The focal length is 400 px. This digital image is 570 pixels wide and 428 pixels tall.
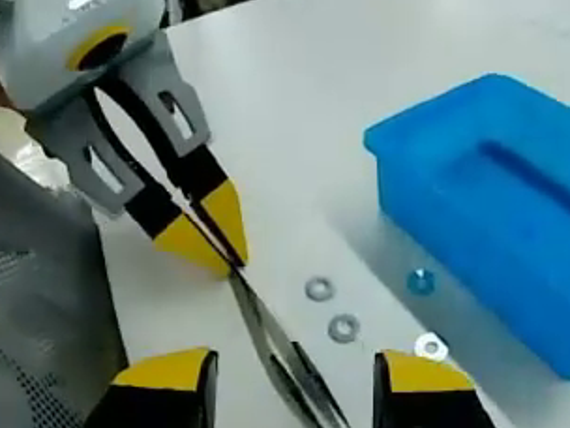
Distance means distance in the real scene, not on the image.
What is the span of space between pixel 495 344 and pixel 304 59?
357 mm

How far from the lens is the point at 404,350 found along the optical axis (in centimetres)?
16.9

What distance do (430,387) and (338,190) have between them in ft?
0.591

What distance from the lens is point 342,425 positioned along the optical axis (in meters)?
0.149

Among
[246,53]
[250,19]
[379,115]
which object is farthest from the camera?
[250,19]

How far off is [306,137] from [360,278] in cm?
13.8

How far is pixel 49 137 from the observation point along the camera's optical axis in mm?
155

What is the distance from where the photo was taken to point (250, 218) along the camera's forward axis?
0.249 meters

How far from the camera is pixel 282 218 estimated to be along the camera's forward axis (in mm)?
245

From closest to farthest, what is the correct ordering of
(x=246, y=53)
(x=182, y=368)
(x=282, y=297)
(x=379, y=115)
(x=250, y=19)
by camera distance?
(x=182, y=368) → (x=282, y=297) → (x=379, y=115) → (x=246, y=53) → (x=250, y=19)

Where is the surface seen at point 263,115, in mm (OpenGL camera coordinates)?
(-19, 86, -341)

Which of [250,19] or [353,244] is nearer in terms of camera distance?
[353,244]

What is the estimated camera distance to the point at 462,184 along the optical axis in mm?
231

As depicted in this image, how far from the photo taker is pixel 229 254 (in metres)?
0.219

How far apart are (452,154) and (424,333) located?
0.413ft

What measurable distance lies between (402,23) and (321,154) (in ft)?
0.982

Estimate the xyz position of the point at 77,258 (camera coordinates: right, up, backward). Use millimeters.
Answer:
(-138, -33, -239)

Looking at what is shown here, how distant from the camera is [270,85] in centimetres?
38.3

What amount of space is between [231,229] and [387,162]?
0.088 metres

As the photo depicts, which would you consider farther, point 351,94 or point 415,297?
point 351,94

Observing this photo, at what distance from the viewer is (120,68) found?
0.546 ft

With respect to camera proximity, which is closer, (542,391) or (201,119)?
(542,391)

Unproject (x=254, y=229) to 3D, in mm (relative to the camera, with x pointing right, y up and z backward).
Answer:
(-19, -10, -242)
